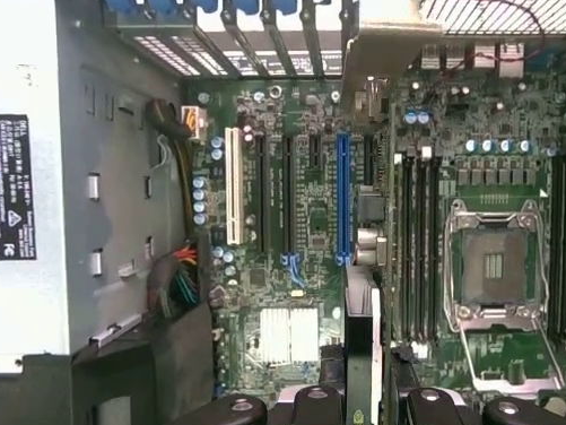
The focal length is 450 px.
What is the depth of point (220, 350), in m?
0.348
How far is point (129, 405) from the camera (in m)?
0.223
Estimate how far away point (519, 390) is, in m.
0.291
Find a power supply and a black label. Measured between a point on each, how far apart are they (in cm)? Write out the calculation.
Power supply: at (29, 81), depth ~ 19.2 cm
Black label: at (6, 204), depth ~ 19.5 cm
Difference in the image plane ~ 5.5 cm
Depth difference = 19.5 - 19.2 = 0.3 cm
Distance = sqrt(difference in the image plane**2 + depth difference**2) = sqrt(5.5**2 + 0.3**2) = 5.5 cm
